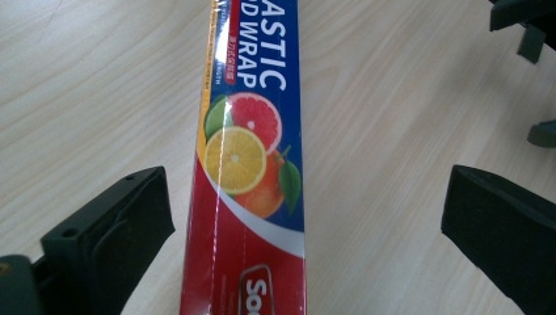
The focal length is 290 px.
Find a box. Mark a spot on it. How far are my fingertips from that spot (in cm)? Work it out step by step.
Where the fingertips would meet: at (302, 176), depth ≈ 11.4 cm
Box: at (244, 268), depth ≈ 11.0 cm
Ahead = object depth − fingertip depth = 11.0 − 11.4 = -0.4 cm
Right of the fingertips ≈ -2.3 cm
Down from the fingertips ≈ 3.5 cm
Straight-line distance = √(ahead² + right² + down²) = √((-0.4)² + (-2.3)² + 3.5²) = 4.2 cm
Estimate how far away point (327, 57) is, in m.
0.221
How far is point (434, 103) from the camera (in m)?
0.227
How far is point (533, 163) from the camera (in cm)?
22.8
